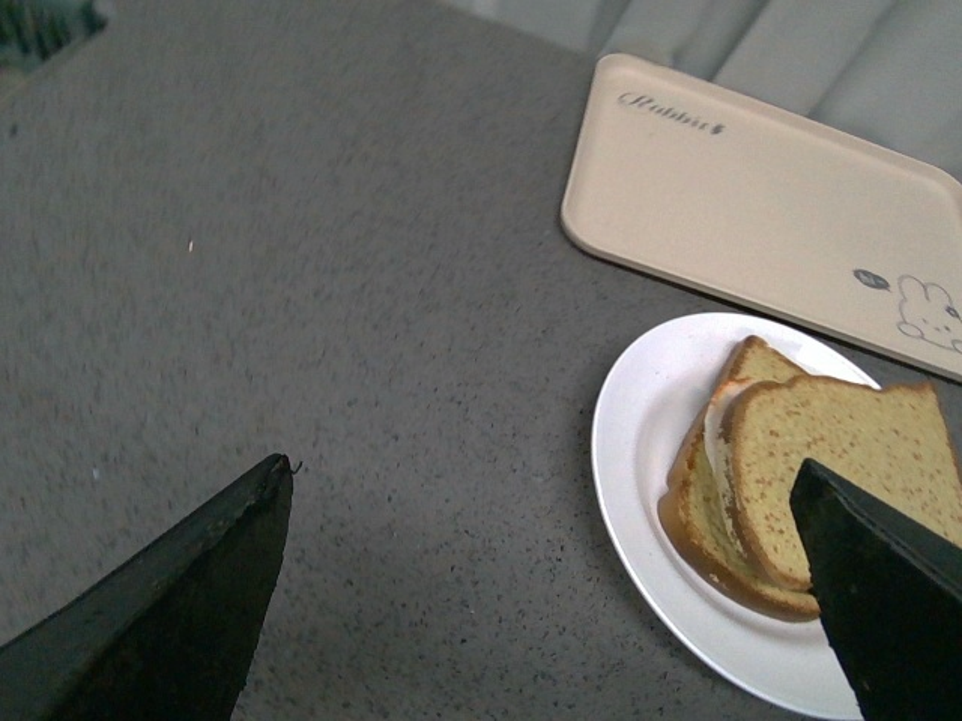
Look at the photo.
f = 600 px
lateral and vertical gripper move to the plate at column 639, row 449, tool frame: Right 8 cm and down 14 cm.
